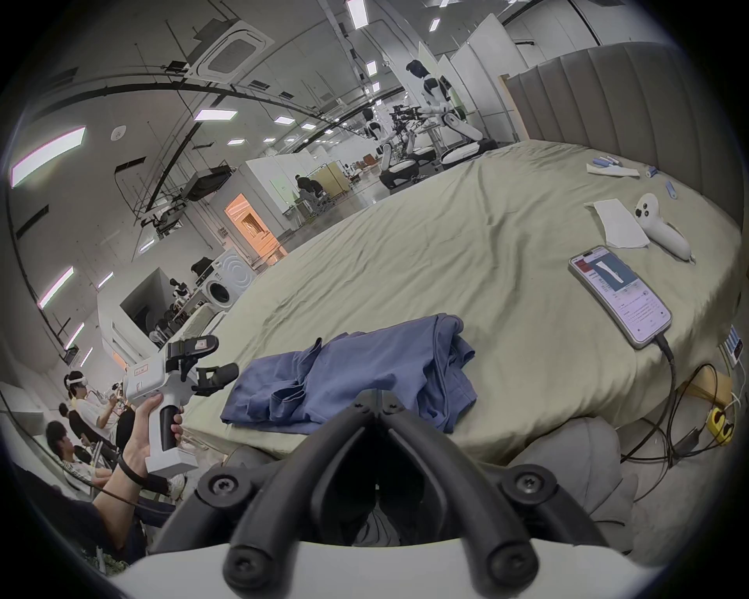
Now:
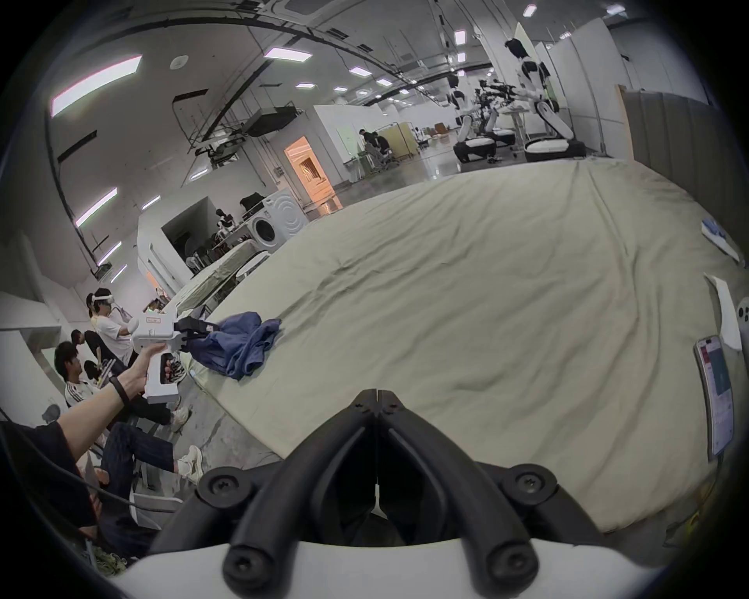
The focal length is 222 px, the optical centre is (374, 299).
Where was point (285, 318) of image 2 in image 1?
[242, 355]
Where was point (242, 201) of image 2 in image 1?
[193, 268]
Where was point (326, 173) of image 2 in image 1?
[268, 226]
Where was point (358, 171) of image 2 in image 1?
[298, 218]
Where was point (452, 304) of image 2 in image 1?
[349, 307]
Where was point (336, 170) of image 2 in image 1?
[276, 221]
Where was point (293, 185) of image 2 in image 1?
[239, 244]
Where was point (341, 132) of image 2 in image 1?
[276, 183]
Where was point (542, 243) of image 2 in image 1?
[421, 241]
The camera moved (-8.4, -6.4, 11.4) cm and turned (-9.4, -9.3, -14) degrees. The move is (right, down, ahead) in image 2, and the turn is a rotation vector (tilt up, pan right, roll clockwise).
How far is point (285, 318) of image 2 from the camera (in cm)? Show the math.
Match in image 1: (242, 355)
Lens distortion: too large to triangulate
Estimated depth ~ 48.8 cm
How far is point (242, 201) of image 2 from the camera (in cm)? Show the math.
Match in image 1: (193, 268)
Lens distortion: too large to triangulate
Estimated depth ~ 255.6 cm
